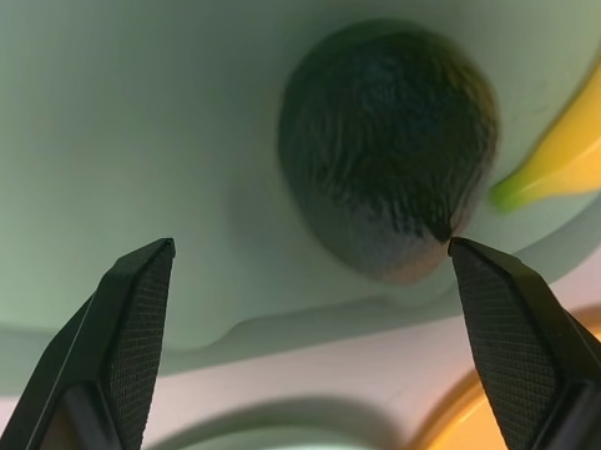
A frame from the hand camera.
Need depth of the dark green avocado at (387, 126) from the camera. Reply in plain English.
The depth of the dark green avocado at (387, 126) is 13.5 cm.

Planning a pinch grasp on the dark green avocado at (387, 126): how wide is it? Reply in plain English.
A gripper closing on the dark green avocado at (387, 126) needs an opening of about 6.6 cm.

